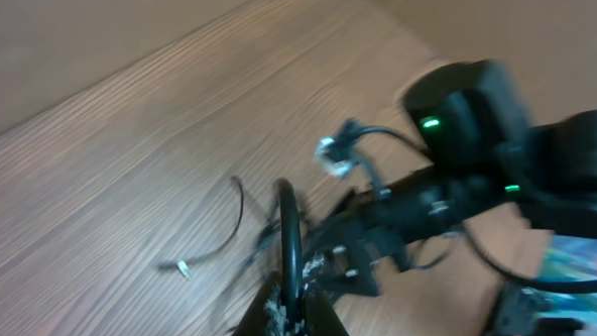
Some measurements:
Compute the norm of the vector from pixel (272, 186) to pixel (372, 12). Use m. Approximately 0.569m.
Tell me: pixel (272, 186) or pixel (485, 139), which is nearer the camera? Pixel (485, 139).
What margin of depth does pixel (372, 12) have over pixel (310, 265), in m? Approximately 0.566m.
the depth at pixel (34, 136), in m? Approximately 0.475m.
